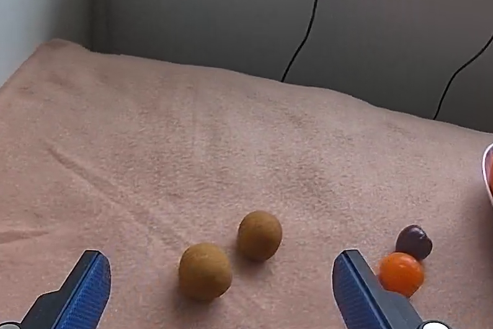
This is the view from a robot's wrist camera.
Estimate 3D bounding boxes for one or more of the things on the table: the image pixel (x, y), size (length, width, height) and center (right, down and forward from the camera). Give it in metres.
- brown round fruit: [204, 271]; [0.023, 0.023, 0.023]; [-0.020, 0.055, 0.179] m
- brown round fruit: [260, 233]; [0.023, 0.020, 0.017]; [0.007, 0.041, 0.207] m

